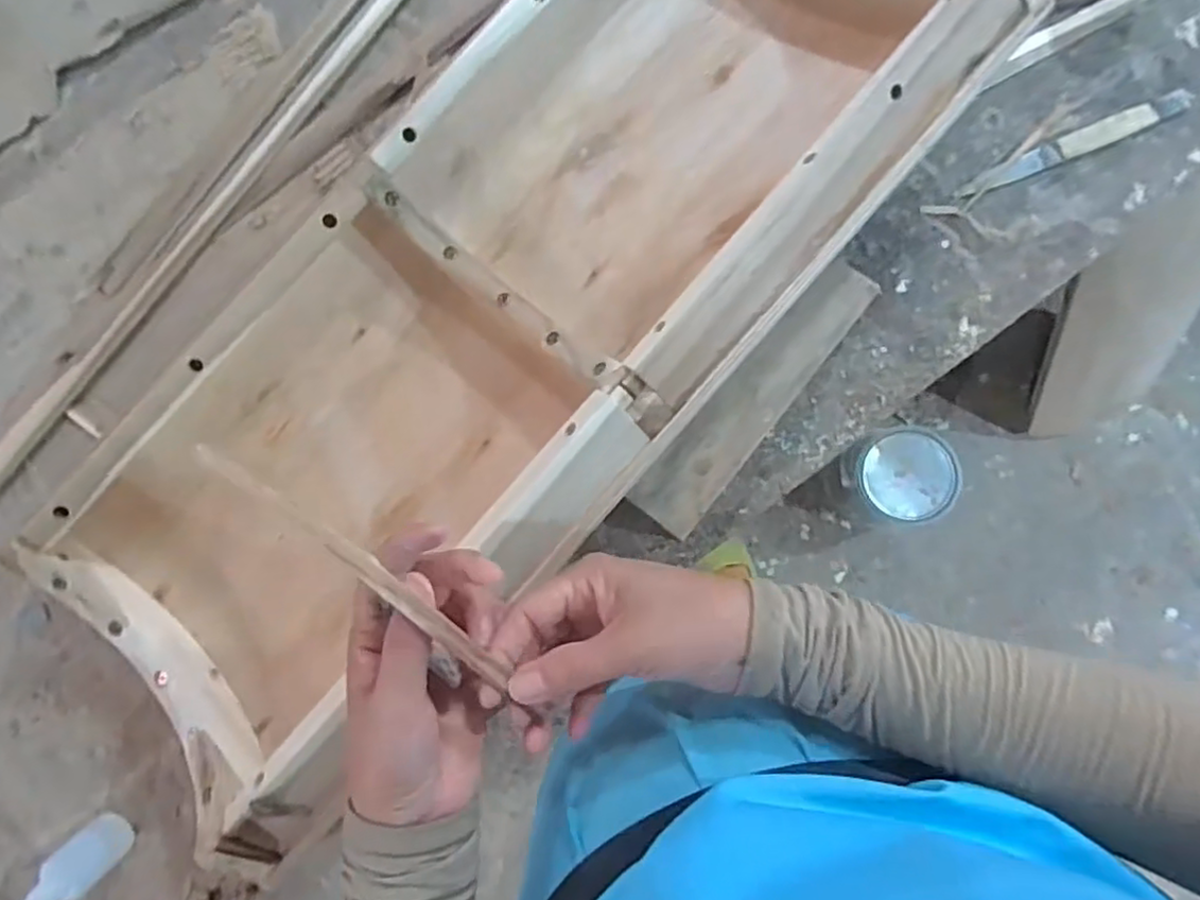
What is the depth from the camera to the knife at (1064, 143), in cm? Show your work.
Edges: (961, 197), (1193, 99)
Physical size across the view ≈ 18.2 cm
Size in the image = √((1193 - 961)² + (197 - 99)²) = 252 px
Focal length ≈ 690 px
Depth = focal length · physical size / size in the image = 690 · 18.2 / 252 = 49.8 cm
